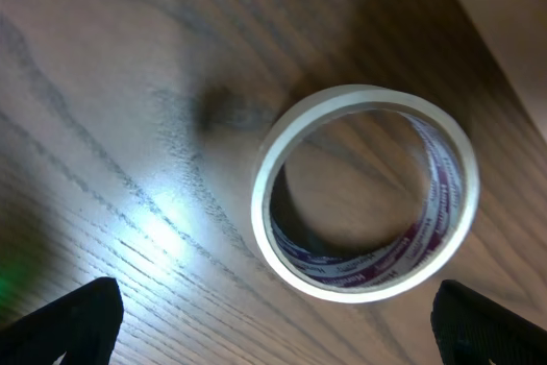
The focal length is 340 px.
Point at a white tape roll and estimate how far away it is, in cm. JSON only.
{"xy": [366, 277], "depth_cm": 15.1}
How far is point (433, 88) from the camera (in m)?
0.14
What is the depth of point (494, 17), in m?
0.13
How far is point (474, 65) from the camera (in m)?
0.14
